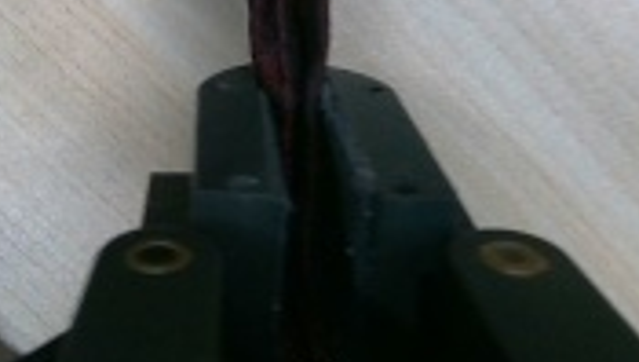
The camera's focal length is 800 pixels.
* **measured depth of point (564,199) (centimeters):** 12.6
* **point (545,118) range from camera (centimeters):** 12.3
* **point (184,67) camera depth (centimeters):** 11.2
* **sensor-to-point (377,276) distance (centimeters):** 7.8
